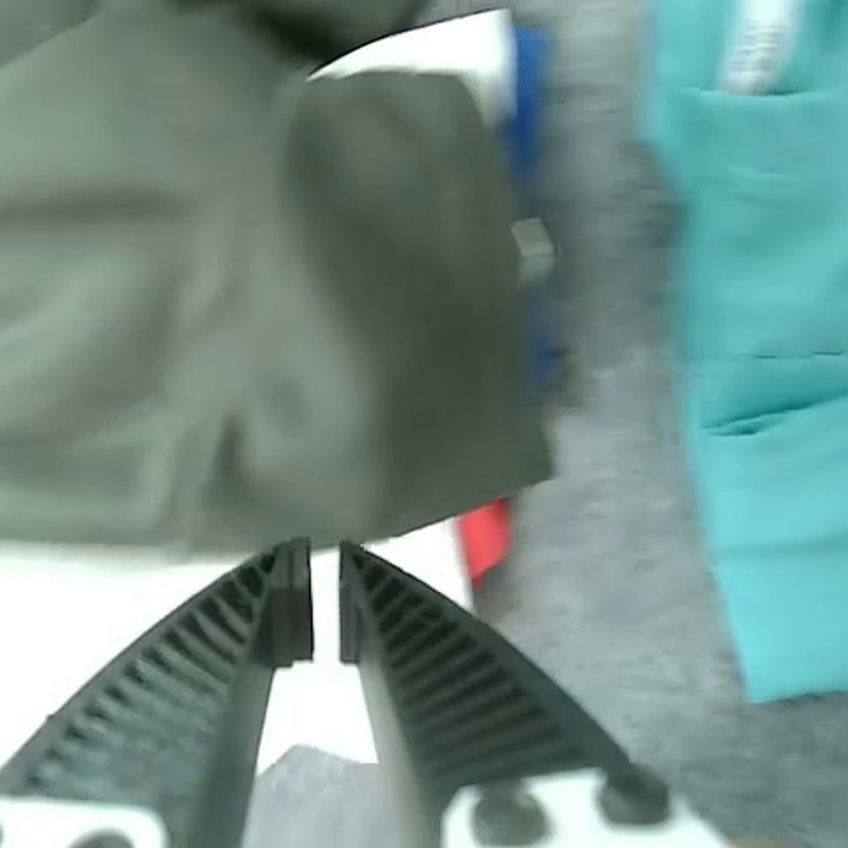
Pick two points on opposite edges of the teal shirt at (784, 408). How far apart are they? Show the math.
True size: about 17.7 cm
Edge pixels: (784, 68), (784, 696)
Size in the image = 696 - 68 = 628 px
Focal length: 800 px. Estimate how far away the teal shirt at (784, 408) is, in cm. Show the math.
Distance from the camera = focal length * true size / size in the image = 800 * 17.7 / 628 = 22.5 cm
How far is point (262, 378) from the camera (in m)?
0.18
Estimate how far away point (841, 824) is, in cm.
24.1
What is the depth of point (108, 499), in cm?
17.1
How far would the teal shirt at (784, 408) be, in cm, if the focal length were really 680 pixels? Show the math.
Distance from the camera = focal length * true size / size in the image = 680 * 17.7 / 628 = 19.2 cm
